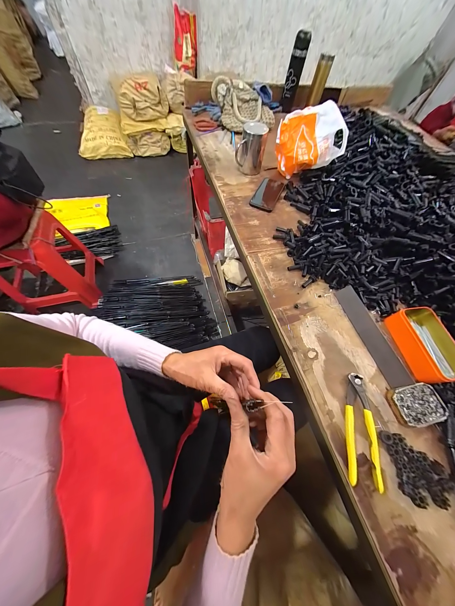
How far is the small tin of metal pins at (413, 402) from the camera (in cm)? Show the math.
Edge pixels: (389, 404), (445, 404)
Real size across the view ≈ 10.0 cm
Size in pixels = 445 - 389 = 56 px
Focal length ≈ 190 px
Depth = focal length · real size / size in pixels = 190 · 10.0 / 56 = 33.9 cm
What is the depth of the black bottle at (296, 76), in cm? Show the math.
Edge pixels: (306, 30), (283, 112)
Real size across the view ≈ 38.9 cm
Size in pixels = √((306 - 283)² + (112 - 30)²) = 85 px
Depth = focal length · real size / size in pixels = 190 · 38.9 / 85 = 87.0 cm
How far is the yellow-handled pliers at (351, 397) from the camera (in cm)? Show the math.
Edge pixels: (362, 377), (377, 490)
Real size across the view ≈ 19.7 cm
Size in pixels = √((377 - 362)² + (490 - 377)²) = 114 px
Depth = focal length · real size / size in pixels = 190 · 19.7 / 114 = 32.8 cm
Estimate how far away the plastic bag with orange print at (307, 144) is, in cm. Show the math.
Edge pixels: (275, 152), (347, 127)
Real size across the view ≈ 24.2 cm
Size in pixels = √((347 - 275)² + (152 - 127)²) = 76 px
Depth = focal length · real size / size in pixels = 190 · 24.2 / 76 = 60.5 cm
